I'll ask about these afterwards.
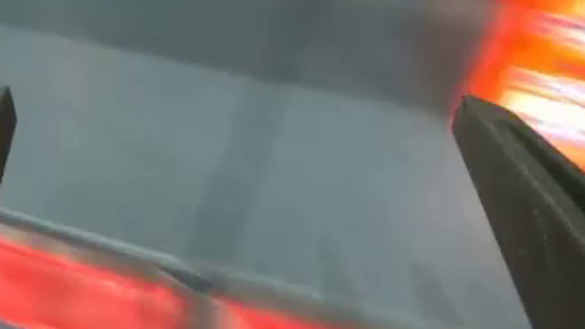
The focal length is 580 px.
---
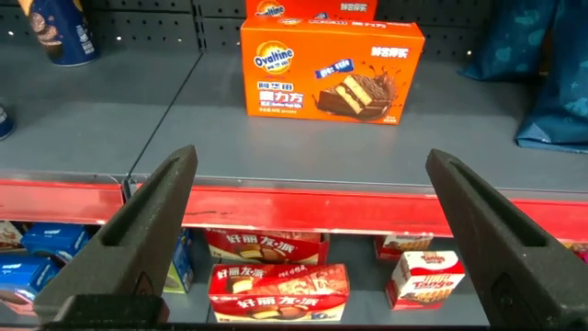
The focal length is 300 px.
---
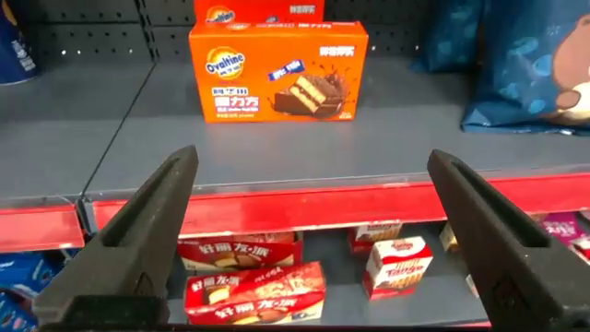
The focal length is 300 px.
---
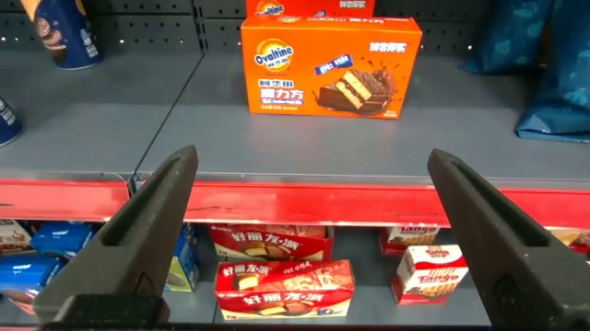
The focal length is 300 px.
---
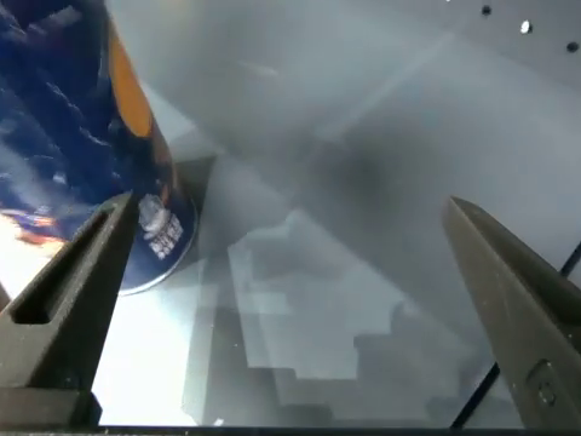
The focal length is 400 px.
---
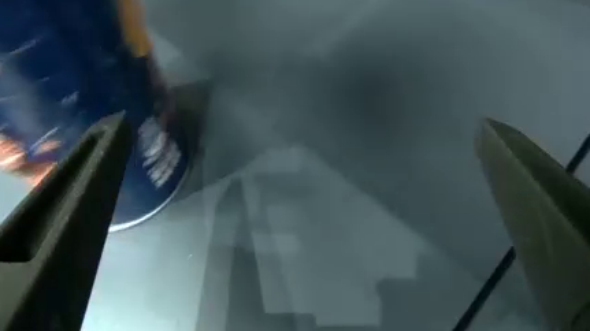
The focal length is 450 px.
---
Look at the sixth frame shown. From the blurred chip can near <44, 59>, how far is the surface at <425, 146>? Estimated: 16.1 centimetres.
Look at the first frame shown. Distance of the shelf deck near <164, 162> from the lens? Roughly 27.4 centimetres.
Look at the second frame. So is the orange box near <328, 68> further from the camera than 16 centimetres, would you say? yes
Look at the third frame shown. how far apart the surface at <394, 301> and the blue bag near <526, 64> My estimate is 49.4 centimetres.
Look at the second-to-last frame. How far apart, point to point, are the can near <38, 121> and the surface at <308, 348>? They're about 12.8 centimetres apart.
